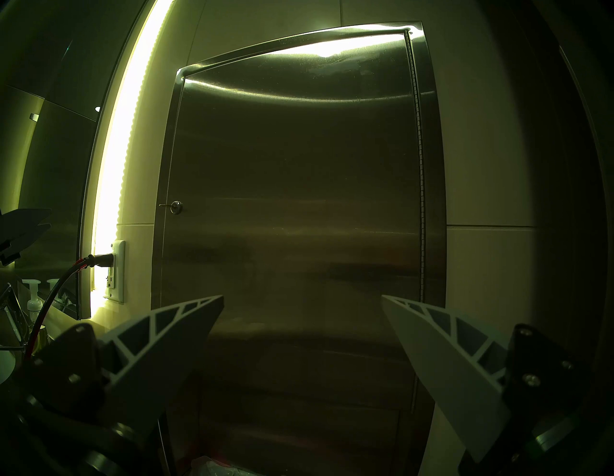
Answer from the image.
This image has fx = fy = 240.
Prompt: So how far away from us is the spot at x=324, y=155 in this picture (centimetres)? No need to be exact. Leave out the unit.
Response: 30

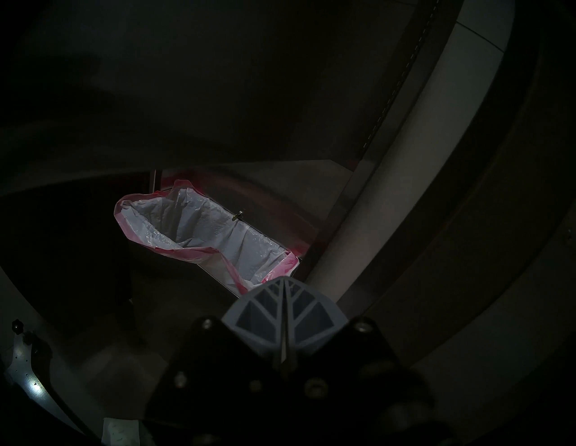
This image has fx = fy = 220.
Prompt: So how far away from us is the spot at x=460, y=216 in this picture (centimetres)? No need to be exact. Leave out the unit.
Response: 8

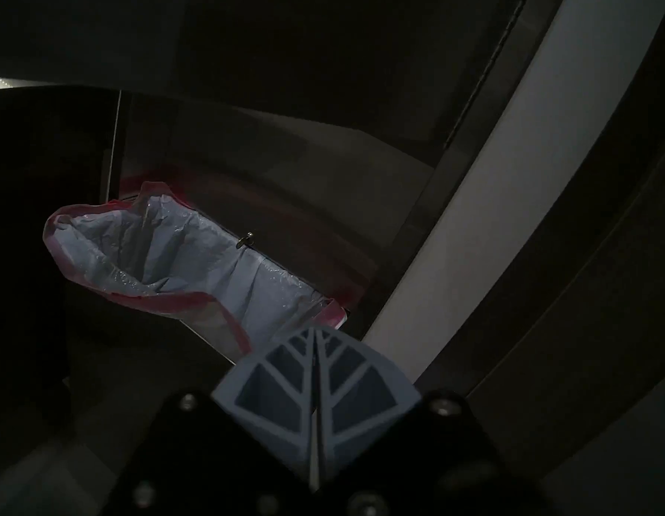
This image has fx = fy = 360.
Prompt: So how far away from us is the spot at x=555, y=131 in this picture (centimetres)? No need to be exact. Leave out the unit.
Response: 28

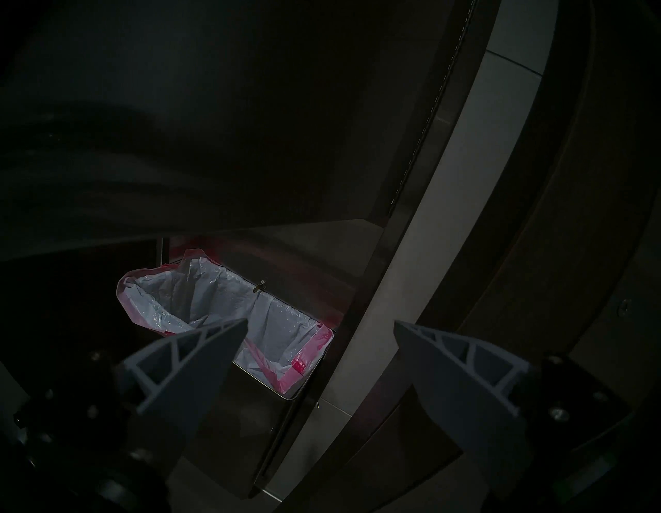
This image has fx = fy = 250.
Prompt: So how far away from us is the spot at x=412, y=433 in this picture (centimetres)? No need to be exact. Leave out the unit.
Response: 12

